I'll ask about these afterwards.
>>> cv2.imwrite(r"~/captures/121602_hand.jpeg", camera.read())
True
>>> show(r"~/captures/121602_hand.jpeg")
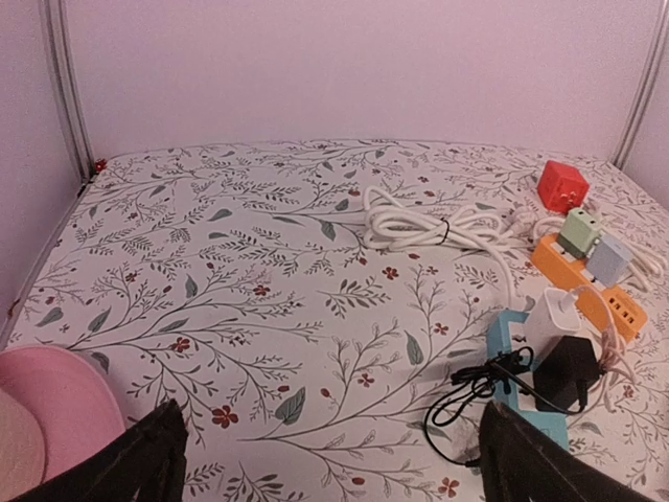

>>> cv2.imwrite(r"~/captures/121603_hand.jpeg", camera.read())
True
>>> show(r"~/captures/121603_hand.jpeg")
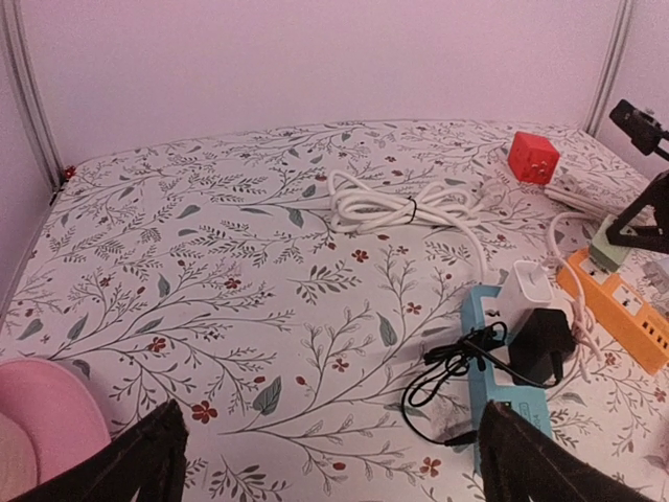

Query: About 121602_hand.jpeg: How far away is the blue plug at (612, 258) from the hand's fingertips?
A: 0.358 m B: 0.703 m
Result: A
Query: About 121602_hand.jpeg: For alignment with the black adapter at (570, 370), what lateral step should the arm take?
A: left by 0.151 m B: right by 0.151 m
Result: B
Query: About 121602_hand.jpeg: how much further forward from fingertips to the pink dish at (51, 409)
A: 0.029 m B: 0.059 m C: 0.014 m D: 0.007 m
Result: B
